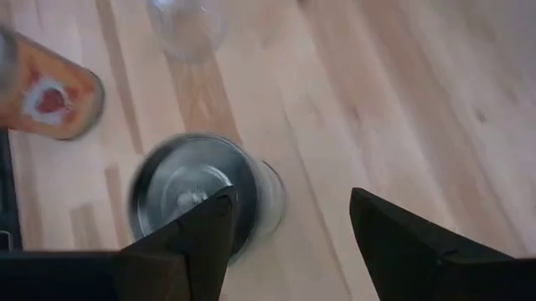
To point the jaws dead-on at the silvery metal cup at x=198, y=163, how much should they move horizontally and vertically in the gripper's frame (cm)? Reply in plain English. Lining up the fingers on the silvery metal cup at x=198, y=163 means moving them 4.8 centimetres left and 0.0 centimetres up.
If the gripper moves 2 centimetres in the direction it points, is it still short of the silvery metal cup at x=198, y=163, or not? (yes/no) yes
